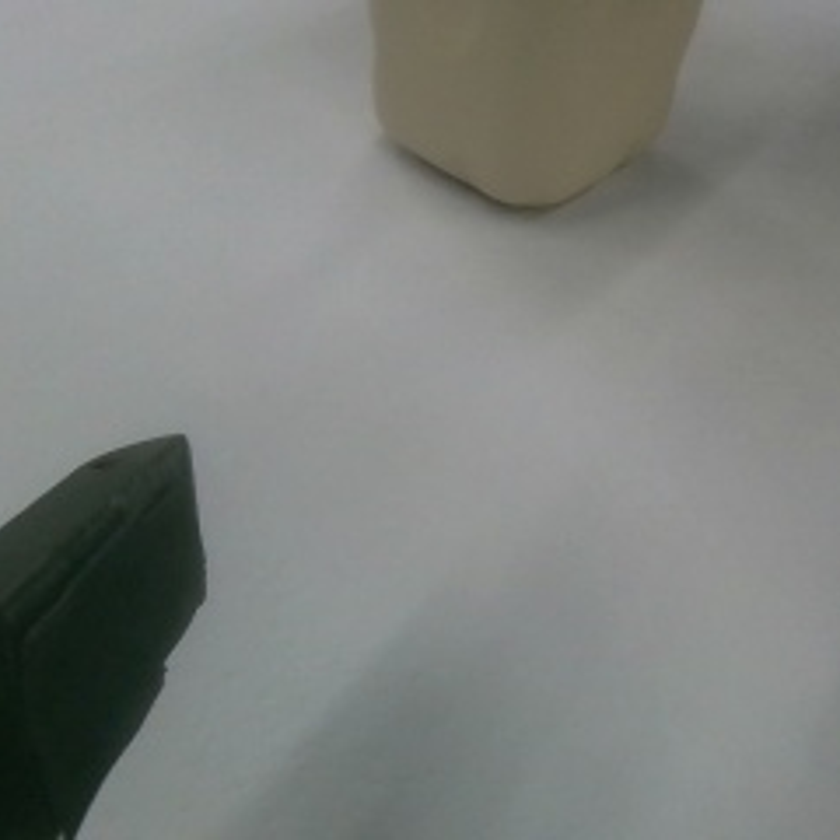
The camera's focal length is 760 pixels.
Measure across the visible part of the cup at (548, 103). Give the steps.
Physical size: about 9.4 cm
Edge pixels: (376, 103), (670, 103)
Size in pixels = 670 - 376 = 294 px
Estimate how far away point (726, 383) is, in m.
0.199
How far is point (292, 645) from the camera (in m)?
0.148
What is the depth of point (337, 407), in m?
0.187
